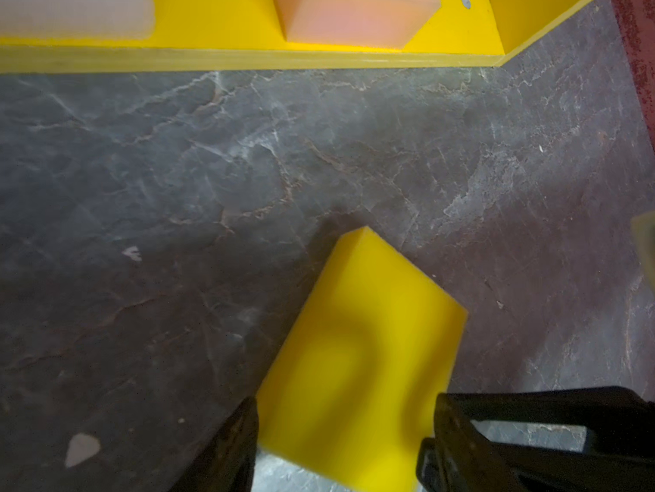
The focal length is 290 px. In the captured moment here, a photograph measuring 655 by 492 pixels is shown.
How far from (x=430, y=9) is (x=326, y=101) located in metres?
0.063

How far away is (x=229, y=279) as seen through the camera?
12.3 centimetres

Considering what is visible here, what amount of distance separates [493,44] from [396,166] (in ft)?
0.423

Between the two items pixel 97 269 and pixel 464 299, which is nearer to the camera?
pixel 97 269

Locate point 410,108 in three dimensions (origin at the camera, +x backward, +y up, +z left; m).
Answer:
(-0.178, 0.080, -0.052)

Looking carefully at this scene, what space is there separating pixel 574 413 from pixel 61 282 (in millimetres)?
197

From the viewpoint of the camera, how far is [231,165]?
12.9cm

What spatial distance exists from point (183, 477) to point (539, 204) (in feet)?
0.894

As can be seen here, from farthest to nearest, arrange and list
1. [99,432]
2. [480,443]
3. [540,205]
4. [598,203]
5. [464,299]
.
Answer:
[598,203], [540,205], [464,299], [99,432], [480,443]

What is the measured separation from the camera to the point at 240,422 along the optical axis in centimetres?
8.3

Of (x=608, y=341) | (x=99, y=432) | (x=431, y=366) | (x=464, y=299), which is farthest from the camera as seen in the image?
(x=608, y=341)

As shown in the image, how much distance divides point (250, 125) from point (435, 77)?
134mm

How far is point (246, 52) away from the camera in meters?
0.126

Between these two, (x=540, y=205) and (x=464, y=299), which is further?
(x=540, y=205)

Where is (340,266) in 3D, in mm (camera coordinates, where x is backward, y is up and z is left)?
(-120, -8, -6)

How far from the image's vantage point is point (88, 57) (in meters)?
0.106

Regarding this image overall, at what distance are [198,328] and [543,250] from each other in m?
0.246

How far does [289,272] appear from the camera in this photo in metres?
0.133

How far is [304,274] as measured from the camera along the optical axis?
5.37 inches

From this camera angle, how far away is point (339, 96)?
0.513 ft

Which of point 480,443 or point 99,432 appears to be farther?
point 99,432

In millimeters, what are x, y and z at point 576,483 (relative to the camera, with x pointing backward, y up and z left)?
(-77, -62, -70)

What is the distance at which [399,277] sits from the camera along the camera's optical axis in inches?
4.99
